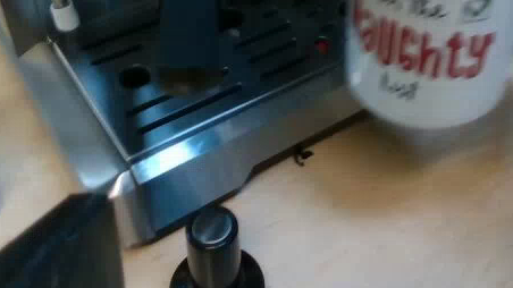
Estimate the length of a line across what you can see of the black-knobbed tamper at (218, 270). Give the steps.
True size ≈ 4.5 cm
Endpoints: (175, 270), (260, 270)
Size in pixels = 260 - 175 = 85 px
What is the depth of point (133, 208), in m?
0.356
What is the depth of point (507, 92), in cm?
48.6
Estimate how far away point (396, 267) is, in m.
0.384
